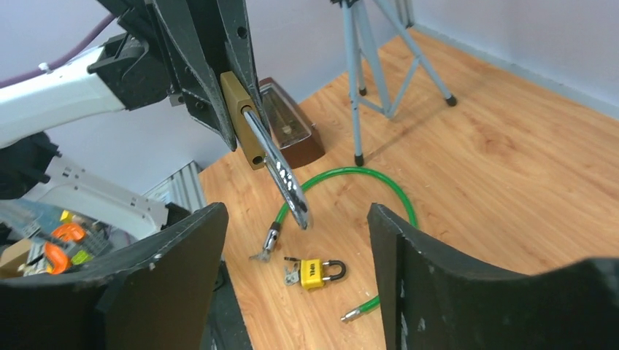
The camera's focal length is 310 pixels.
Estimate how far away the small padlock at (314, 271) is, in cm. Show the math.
True span ≈ 4.7 cm
Edge pixels: (313, 287), (315, 258)
Span in pixels = √((315 − 313)² + (287 − 258)²) = 29 px
Depth = focal length × true span / span in pixels = 310 × 4.7 / 29 = 50.2 cm
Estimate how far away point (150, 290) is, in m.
0.081
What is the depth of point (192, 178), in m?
0.846
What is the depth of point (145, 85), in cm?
32.1
